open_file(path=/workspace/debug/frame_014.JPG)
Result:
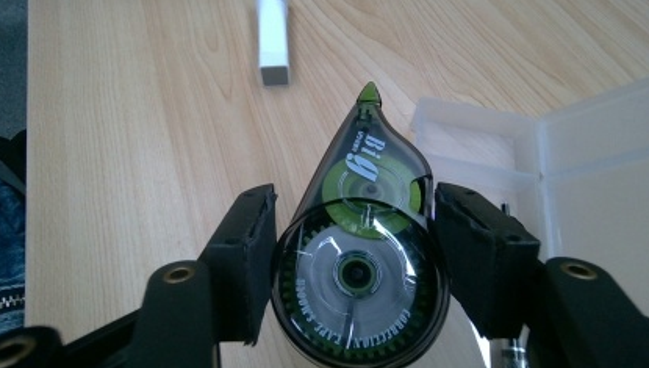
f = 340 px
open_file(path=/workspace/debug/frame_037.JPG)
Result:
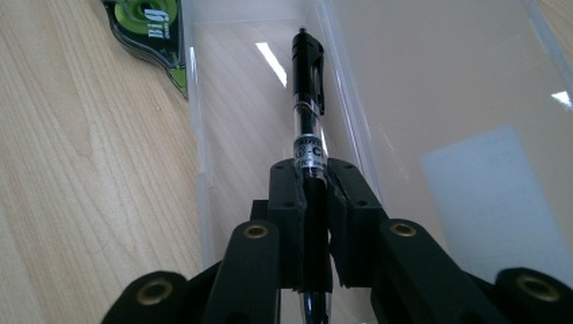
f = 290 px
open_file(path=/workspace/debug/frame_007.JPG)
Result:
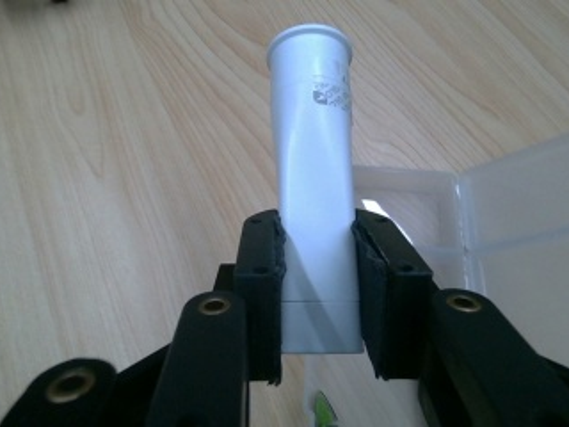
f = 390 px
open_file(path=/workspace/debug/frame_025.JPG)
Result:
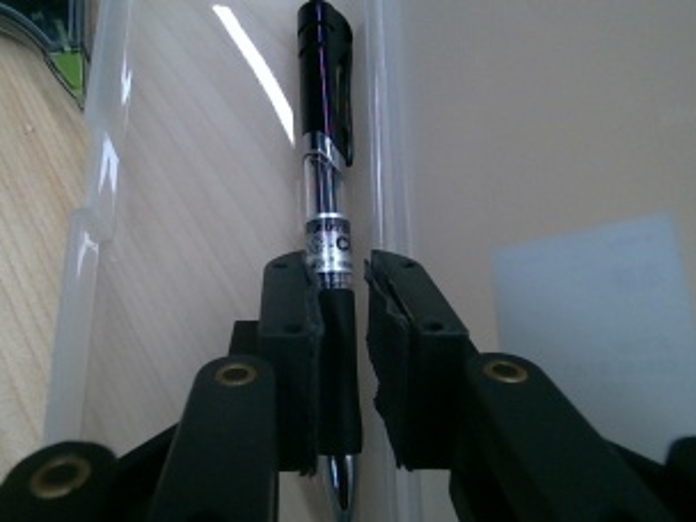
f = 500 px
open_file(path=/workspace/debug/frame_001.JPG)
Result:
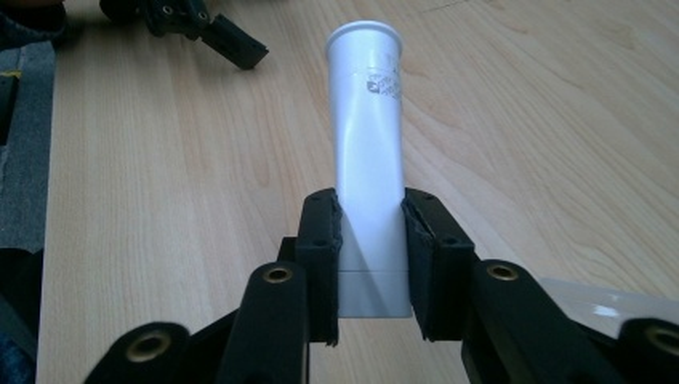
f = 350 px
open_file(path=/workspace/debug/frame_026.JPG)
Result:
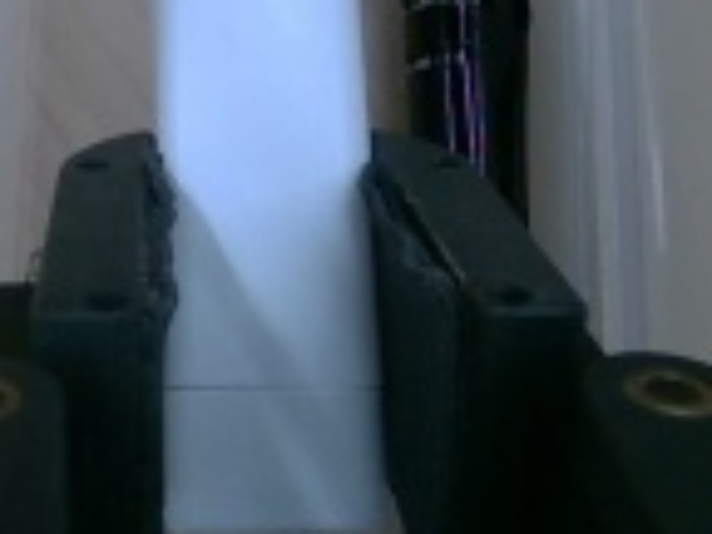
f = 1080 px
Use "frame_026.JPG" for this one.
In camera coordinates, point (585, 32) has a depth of 15 centimetres.
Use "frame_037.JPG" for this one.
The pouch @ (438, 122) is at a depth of 17 centimetres.
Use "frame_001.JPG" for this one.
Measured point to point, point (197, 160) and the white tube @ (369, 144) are 16 centimetres apart.
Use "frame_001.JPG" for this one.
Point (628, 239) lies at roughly 19 centimetres from the camera.
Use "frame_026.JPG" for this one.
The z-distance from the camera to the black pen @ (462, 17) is 14 centimetres.
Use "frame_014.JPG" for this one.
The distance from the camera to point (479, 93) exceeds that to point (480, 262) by 17 centimetres.
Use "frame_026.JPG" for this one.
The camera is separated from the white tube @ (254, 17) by 8 centimetres.
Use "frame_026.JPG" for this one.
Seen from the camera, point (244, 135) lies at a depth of 8 centimetres.
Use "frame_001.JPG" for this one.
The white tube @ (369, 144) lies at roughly 9 centimetres from the camera.
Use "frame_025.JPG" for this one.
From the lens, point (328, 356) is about 10 centimetres away.
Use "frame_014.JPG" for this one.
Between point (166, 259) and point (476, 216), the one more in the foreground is point (476, 216).
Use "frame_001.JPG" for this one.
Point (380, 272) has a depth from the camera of 8 centimetres.
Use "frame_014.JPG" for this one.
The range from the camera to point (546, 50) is 26 centimetres.
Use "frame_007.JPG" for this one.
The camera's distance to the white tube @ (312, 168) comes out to 8 centimetres.
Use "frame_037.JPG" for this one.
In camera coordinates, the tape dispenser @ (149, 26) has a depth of 15 centimetres.
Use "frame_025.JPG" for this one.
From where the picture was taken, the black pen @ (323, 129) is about 13 centimetres away.
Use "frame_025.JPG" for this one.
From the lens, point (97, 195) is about 12 centimetres away.
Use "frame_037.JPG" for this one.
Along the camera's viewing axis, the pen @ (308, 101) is 11 centimetres out.
